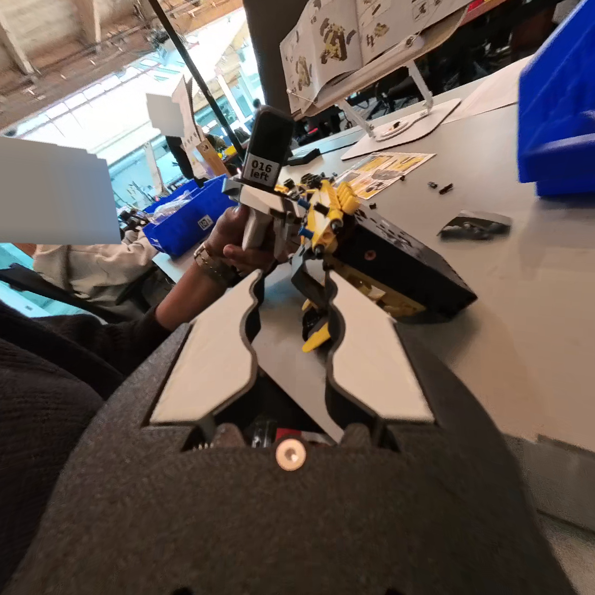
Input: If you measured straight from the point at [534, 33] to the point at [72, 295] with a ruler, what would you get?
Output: 4.470 meters.
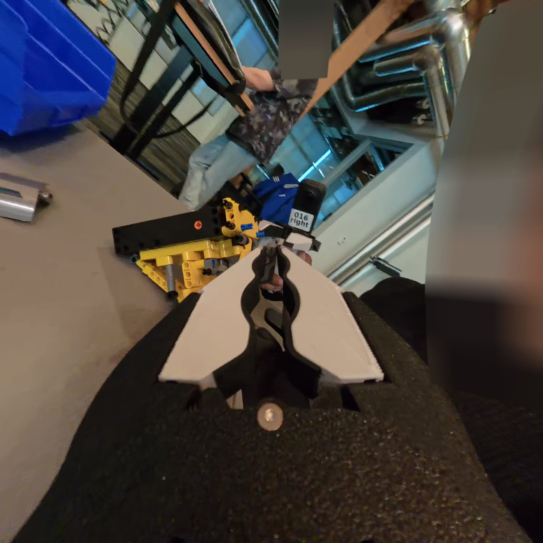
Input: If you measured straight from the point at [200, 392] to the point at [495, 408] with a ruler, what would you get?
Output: 0.306 meters.
